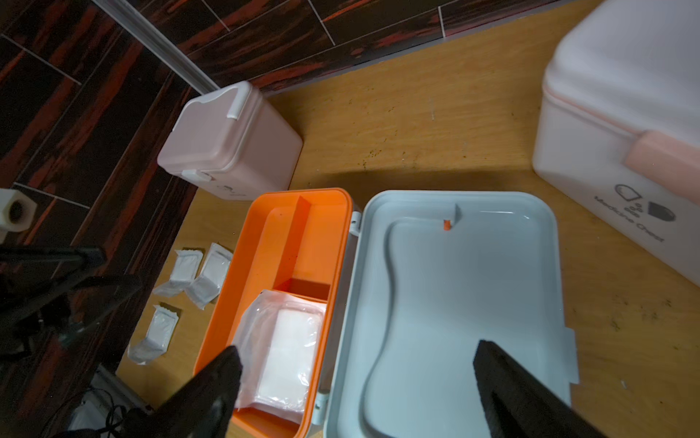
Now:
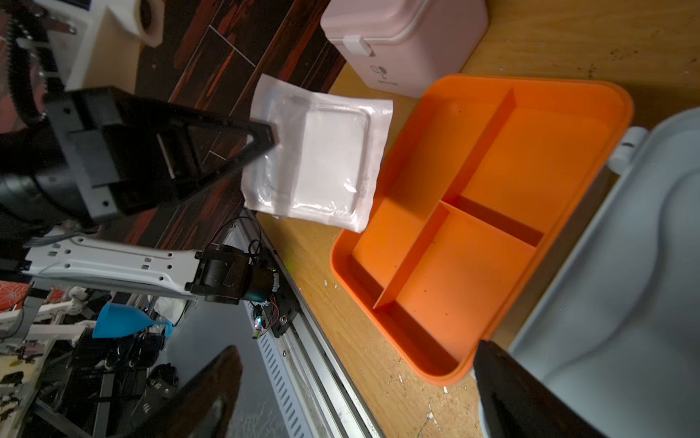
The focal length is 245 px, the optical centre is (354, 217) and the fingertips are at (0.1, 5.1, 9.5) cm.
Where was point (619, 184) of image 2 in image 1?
[359, 241]
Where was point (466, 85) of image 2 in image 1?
[275, 198]
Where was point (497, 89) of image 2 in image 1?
[293, 198]
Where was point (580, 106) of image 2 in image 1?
[337, 200]
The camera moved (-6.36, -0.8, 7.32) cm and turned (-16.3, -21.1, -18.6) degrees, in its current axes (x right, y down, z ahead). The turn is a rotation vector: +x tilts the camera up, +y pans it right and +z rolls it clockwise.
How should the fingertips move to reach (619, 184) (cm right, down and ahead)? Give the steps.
In image 1: (359, 241)
Lens distortion: small
With the camera's turn undone = (359, 241) rotated by (16.3, 21.1, 18.6) degrees = (457, 186)
Parallax in x = 457 - 619 = -162 px
Pixels from centre = 457 - 354 = 103 px
Depth = (focal length × move right - pixels from centre × move ahead) / parallax = (245 × (-6.36) - 103 × 7.32) / (-162) = (-1558.2 - 753.96) / (-162) = -2312.16 / (-162) = 14.3 cm
Right of the camera ≈ 15.6 cm
Down from the camera ≈ -1.8 cm
From the fingertips = (right, down, depth) - fingertips = (15.6, -1.8, 14.3) - (0.1, 5.1, 9.5) = (15.5, -6.9, 4.8) cm
Between the fingers? no
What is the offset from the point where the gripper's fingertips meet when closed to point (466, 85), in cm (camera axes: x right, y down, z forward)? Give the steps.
In image 1: (275, 198)
Lens distortion: small
With the camera's turn undone = (275, 198) rotated by (16.3, 21.1, 18.6) degrees = (387, 116)
Parallax in x = 387 - 466 = -79 px
Pixels from centre = 387 - 354 = 33 px
Depth = (focal length × move right - pixels from centre × move ahead) / parallax = (245 × (-6.36) - 33 × 7.32) / (-79) = (-1558.2 - 241.56) / (-79) = -1799.76 / (-79) = 22.8 cm
Right of the camera ≈ 10.5 cm
Down from the camera ≈ -11.4 cm
From the fingertips = (right, down, depth) - fingertips = (10.5, -11.4, 22.8) - (0.1, 5.1, 9.5) = (10.4, -16.5, 13.3) cm
Between the fingers? no
